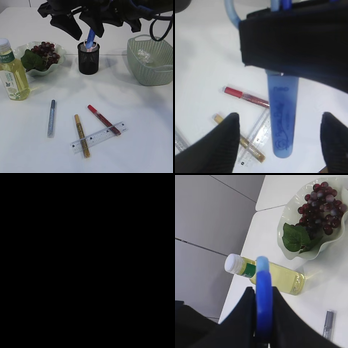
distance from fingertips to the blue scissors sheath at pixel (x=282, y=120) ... 12 mm
